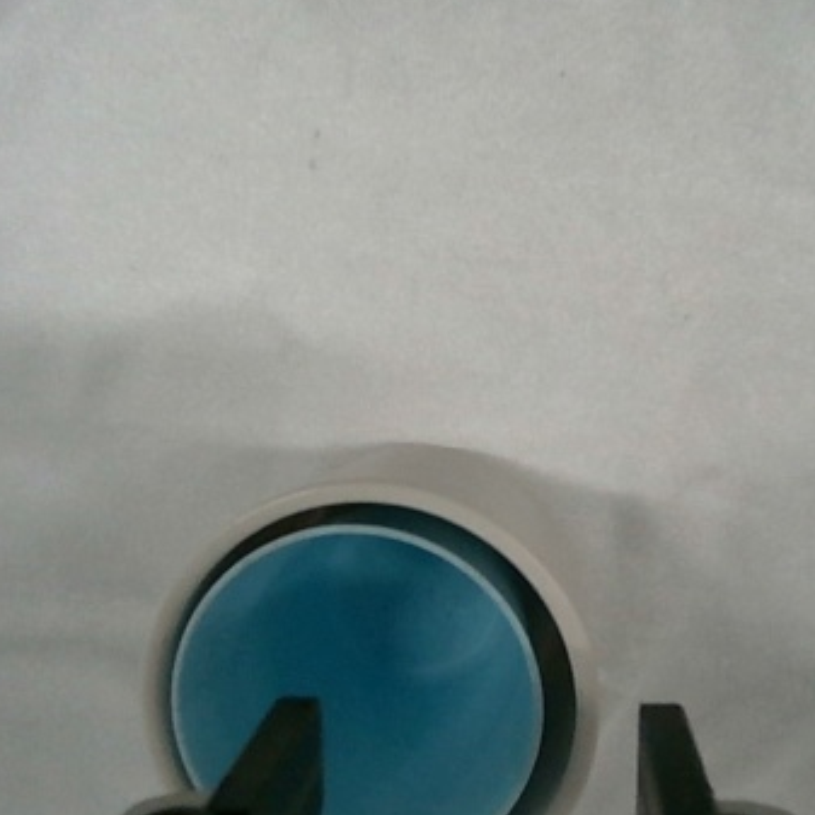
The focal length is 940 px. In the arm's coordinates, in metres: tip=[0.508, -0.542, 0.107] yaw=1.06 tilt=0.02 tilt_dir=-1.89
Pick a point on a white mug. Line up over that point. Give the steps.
White mug: pixel (567, 627)
Spot straight below the gripper: (489, 713)
Offset right in the picture: about 0.016 m
Offset up in the picture: about 0.017 m
Picture right, in the arm's axes = (cos(yaw), sin(yaw)) = (cos(1.06), sin(1.06)) = (0.489, 0.872)
Picture up, in the arm's axes = (-sin(yaw), cos(yaw)) = (-0.872, 0.489)
Move = offset right * picture right + offset up * picture up = 0.016 * (0.489, 0.872) + 0.017 * (-0.872, 0.489) = (-0.007, 0.022) m
Goal = tip + move = (0.508, -0.542) + (-0.007, 0.022) = (0.501, -0.520) m
Distance to move = sqrt((-0.007)^2 + 0.022^2) = 0.023 m
Lined up before moving (within 0.02 m)? 0.023 >= 0.02, so no
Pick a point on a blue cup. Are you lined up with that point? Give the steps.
Blue cup: pixel (356, 729)
Spot straight below the gripper: (489, 713)
Offset right in the picture: about -0.028 m
Offset up in the picture: about -0.004 m
Picture right, in the arm's axes = (cos(yaw), sin(yaw)) = (cos(1.06), sin(1.06)) = (0.489, 0.872)
Picture up, in the arm's axes = (-sin(yaw), cos(yaw)) = (-0.872, 0.489)
Move = offset right * picture right + offset up * picture up = -0.028 * (0.489, 0.872) + (-0.004) * (-0.872, 0.489) = (-0.010, -0.026) m
Goal = tip + move = (0.508, -0.542) + (-0.010, -0.026) = (0.498, -0.568) m
Distance to move = sqrt((-0.010)^2 + (-0.026)^2) = 0.028 m
Lined up (within 0.02 m)? 0.028 >= 0.02, so no
